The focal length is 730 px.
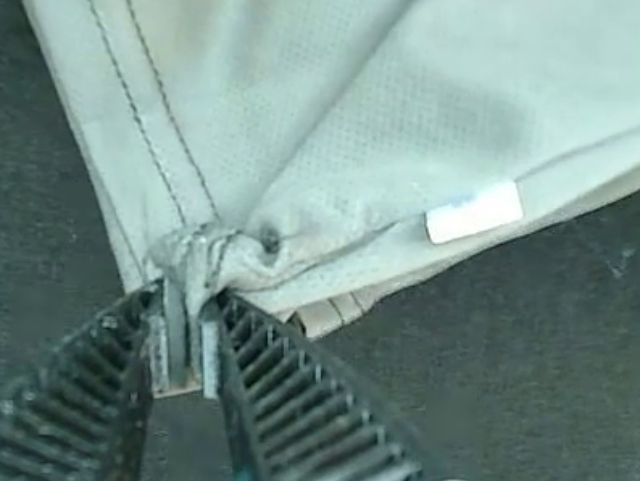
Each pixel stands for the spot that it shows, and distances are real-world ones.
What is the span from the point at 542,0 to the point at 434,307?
0.091 meters

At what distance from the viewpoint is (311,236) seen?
0.478ft

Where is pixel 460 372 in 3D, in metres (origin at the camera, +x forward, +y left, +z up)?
(0.224, -0.041, -0.039)

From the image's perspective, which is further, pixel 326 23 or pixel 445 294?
pixel 445 294

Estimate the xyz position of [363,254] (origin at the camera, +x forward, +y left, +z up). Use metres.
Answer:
(0.152, -0.009, -0.003)

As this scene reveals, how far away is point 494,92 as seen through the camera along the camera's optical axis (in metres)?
0.151

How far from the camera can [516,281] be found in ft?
0.691

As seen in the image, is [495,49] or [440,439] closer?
[495,49]

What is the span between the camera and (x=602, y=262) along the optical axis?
0.690 feet

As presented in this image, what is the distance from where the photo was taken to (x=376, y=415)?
99 millimetres

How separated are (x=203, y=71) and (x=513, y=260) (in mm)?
104

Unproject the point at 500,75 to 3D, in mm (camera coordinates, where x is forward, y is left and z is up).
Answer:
(152, -37, 34)

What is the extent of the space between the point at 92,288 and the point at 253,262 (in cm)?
7.8

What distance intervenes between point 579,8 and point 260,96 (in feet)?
0.224

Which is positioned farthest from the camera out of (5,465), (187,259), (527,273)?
(527,273)

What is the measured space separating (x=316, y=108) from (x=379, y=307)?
0.250 feet

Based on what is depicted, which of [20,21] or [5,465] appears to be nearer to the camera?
[5,465]

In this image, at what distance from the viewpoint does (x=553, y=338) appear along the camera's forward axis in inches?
8.73

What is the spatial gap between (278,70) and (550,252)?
0.321 feet

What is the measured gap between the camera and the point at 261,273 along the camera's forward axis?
14.2cm

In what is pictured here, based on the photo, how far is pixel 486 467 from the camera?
0.243 m

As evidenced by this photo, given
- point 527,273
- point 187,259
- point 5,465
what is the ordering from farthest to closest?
point 527,273 > point 187,259 > point 5,465

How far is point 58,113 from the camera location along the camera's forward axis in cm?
17.3
